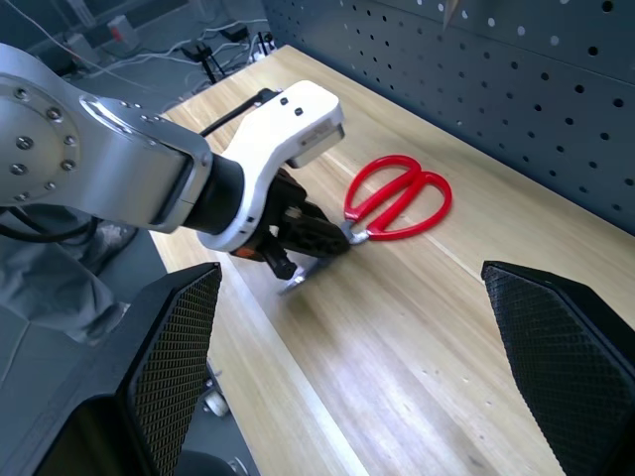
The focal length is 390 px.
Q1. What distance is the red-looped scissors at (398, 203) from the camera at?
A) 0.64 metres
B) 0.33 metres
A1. B

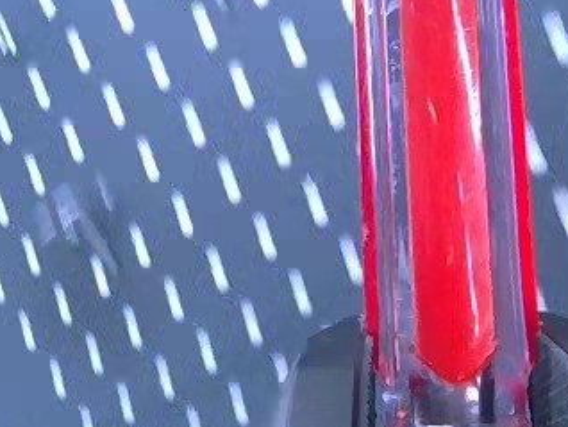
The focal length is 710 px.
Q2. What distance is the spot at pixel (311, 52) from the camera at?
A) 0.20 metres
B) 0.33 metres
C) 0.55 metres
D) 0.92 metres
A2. A

